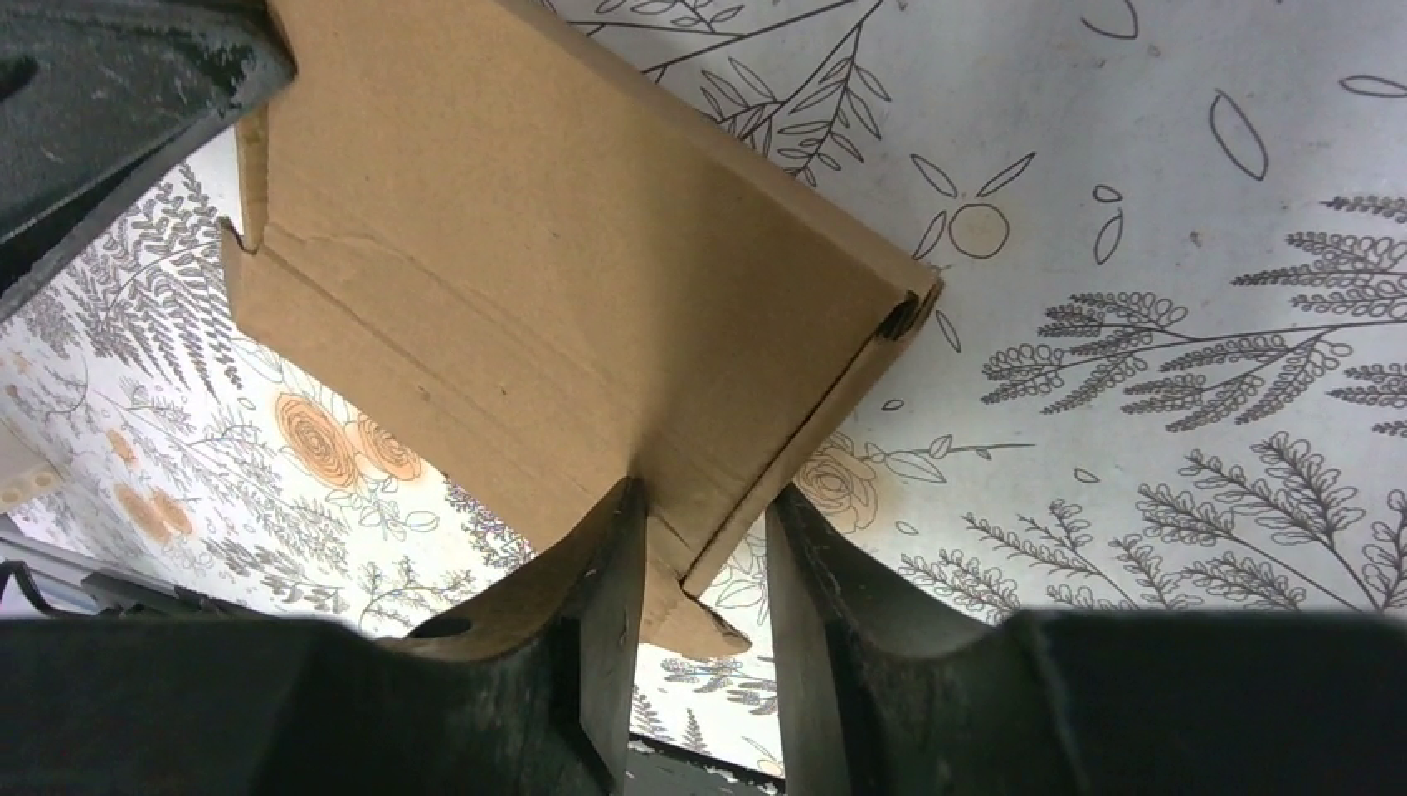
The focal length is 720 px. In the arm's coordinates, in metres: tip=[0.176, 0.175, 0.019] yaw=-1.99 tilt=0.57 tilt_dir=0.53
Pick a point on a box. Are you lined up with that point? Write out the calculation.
Box: pixel (598, 307)
Going straight down, the gripper lands at: (706, 494)
Error right in the picture ≈ -0.019 m
Error up in the picture ≈ 0.040 m
Picture right, in the arm's axes = (cos(yaw), sin(yaw)) = (cos(-1.99), sin(-1.99)) = (-0.407, -0.913)
Picture up, in the arm's axes = (-sin(yaw), cos(yaw)) = (0.913, -0.407)
Move = error right × picture right + error up × picture up = -0.019 × (-0.407, -0.913) + 0.040 × (0.913, -0.407) = (0.044, 0.001) m
New position = tip + move = (0.176, 0.175) + (0.044, 0.001) = (0.220, 0.176) m
Length of the move = √(0.044² + 0.001²) = 0.044 m
Lined up (within 0.02 m)? 0.044 ≥ 0.02, so no
